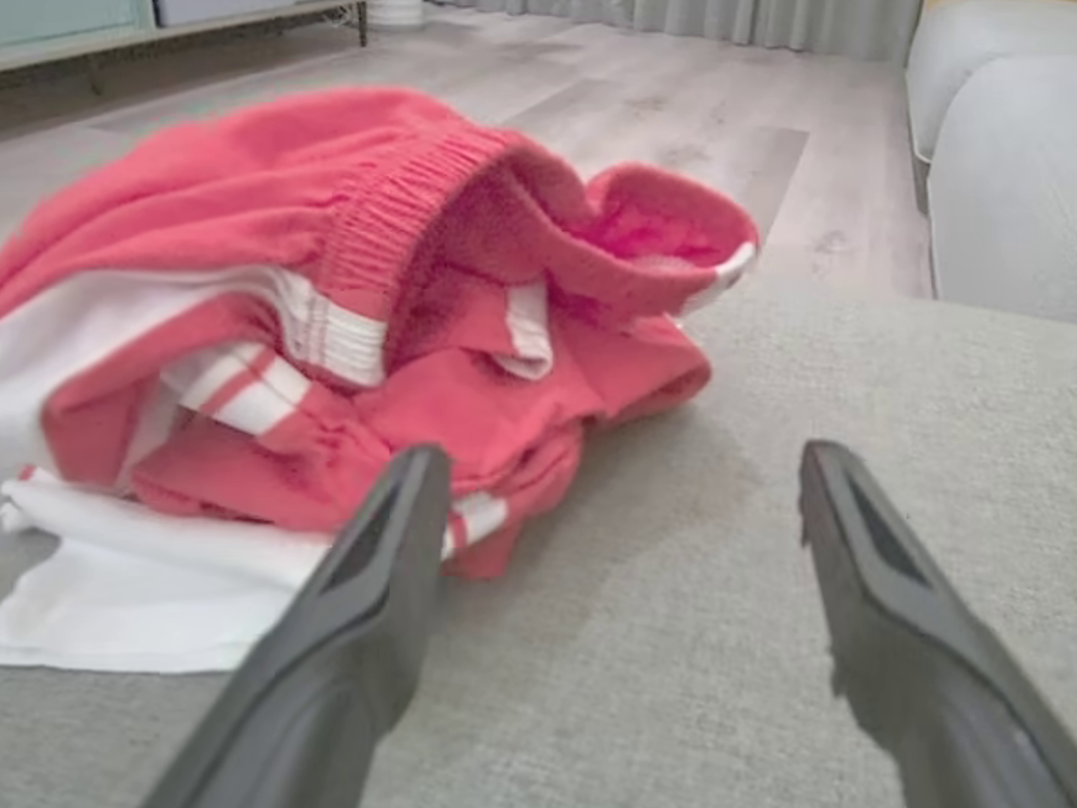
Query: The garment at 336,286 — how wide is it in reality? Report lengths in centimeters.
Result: roughly 11.4 centimeters
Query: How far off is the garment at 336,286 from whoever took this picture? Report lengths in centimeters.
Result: roughly 18.9 centimeters
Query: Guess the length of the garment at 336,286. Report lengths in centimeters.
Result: roughly 20.3 centimeters
